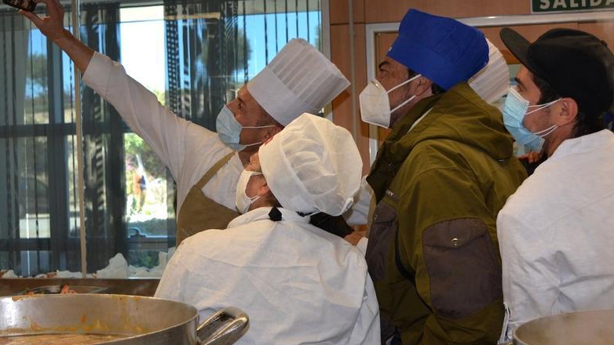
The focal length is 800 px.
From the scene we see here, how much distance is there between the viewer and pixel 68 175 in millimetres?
3582

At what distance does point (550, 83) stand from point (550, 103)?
43 millimetres

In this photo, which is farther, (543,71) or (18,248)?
(18,248)

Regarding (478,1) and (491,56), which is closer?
(491,56)

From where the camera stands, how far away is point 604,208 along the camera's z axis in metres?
1.53

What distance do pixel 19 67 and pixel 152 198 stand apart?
2.78 ft

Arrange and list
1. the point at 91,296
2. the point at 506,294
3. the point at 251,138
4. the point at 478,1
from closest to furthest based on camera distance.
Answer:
the point at 91,296, the point at 506,294, the point at 251,138, the point at 478,1

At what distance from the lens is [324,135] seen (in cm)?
181

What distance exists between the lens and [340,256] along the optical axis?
1.77 metres

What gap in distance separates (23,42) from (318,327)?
2498mm

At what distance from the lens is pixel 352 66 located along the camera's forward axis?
357cm

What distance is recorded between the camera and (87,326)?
1.29 metres

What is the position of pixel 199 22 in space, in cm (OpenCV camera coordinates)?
(-48, -68, 359)

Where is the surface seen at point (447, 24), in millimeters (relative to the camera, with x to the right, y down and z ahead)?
(381, -402, 2167)

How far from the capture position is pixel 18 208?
363 centimetres

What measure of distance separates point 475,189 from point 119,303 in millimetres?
865

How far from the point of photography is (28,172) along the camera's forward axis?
3.62 meters

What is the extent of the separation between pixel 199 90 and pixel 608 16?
1845mm

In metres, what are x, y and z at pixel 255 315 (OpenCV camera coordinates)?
(-0.11, 0.29, 1.63)

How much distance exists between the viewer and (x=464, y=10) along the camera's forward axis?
3.57m

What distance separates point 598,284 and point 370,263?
0.59 m

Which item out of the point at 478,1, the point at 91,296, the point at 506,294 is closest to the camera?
the point at 91,296

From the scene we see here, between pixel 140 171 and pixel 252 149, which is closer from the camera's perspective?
pixel 252 149
